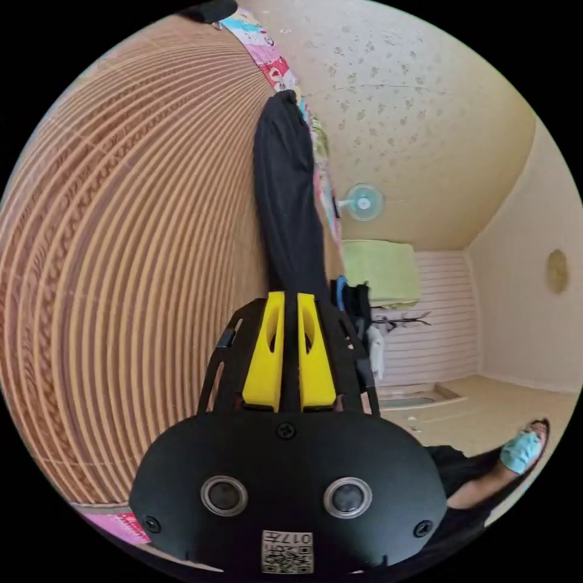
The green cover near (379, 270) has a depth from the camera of 214.6 centimetres.
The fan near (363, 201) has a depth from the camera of 132.5 centimetres.
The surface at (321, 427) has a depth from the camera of 4.6 centimetres.
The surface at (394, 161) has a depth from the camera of 106.8 centimetres.
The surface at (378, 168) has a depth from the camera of 118.1 centimetres.
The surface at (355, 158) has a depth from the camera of 112.5 centimetres.
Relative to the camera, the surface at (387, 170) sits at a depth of 118.1 centimetres.
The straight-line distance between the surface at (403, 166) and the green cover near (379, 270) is 135.6 centimetres.
